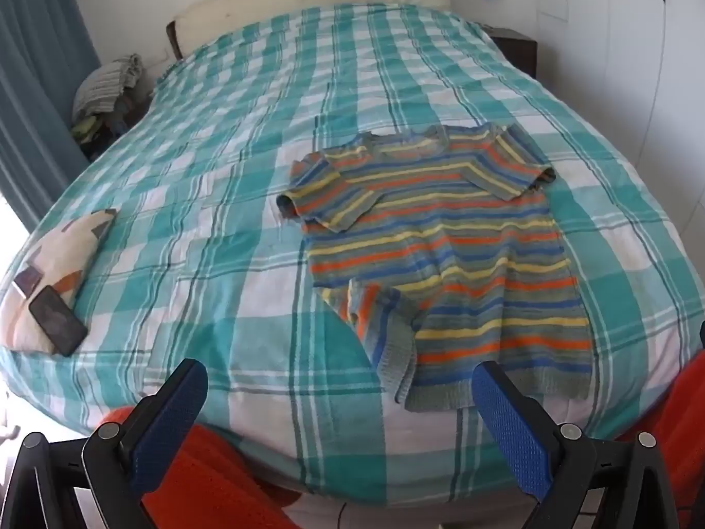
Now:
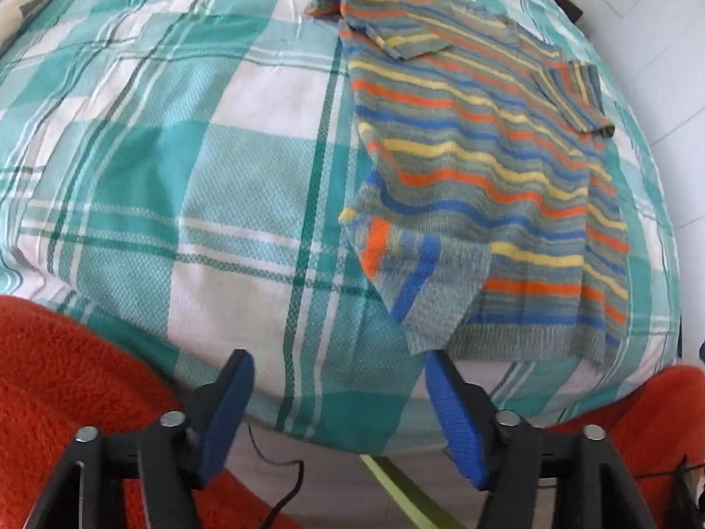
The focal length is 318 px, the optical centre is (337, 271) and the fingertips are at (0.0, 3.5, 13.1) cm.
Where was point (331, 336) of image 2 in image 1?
[318, 420]
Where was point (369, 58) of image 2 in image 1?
[319, 243]
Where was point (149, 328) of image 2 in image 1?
[222, 426]
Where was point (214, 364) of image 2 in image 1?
[258, 442]
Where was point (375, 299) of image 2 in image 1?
[334, 394]
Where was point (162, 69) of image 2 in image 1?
[205, 285]
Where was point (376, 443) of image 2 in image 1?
[377, 492]
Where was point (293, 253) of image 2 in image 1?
[286, 379]
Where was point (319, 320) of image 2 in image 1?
[309, 412]
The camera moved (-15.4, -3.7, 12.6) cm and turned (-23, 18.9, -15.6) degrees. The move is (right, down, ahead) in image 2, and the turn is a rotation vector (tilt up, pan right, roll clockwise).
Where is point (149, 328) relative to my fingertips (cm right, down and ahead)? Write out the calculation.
Same point in image 1: (222, 426)
Lens distortion: too large to triangulate
Depth ≈ 17.6 cm
Right of the camera ≈ -12.0 cm
Down from the camera ≈ 3.6 cm
From the fingertips = (right, down, depth) - fingertips = (-12.0, 3.6, 17.6) - (0.0, 3.5, 13.1) = (-12.0, 0.1, 4.5) cm
If I closed now, would that point be between the fingertips? no
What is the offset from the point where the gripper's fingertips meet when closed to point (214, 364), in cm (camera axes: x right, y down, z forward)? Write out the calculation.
Same point in image 1: (258, 442)
Lens distortion: too large to triangulate
Depth ≈ 19.5 cm
Right of the camera ≈ -8.2 cm
Down from the camera ≈ 6.2 cm
From the fingertips = (right, down, depth) - fingertips = (-8.2, 6.2, 19.5) - (0.0, 3.5, 13.1) = (-8.2, 2.7, 6.4) cm
If I closed now, would that point be between the fingertips? no
